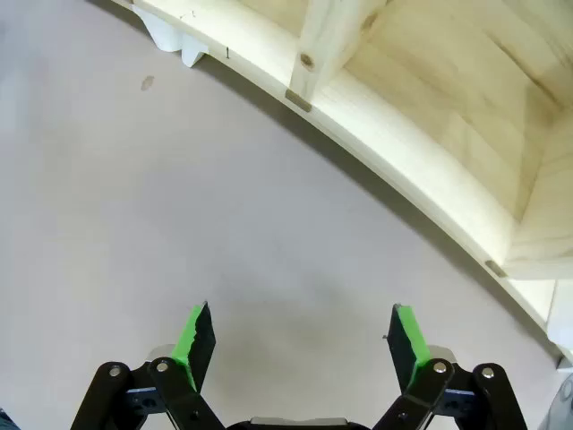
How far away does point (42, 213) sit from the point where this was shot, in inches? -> 9.2 inches
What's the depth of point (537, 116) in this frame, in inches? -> 8.9 inches
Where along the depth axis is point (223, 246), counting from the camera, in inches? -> 9.9 inches
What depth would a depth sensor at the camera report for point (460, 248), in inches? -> 10.8 inches
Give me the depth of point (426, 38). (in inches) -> 8.9 inches
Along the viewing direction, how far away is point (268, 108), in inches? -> 10.8 inches
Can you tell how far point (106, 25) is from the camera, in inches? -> 10.6 inches
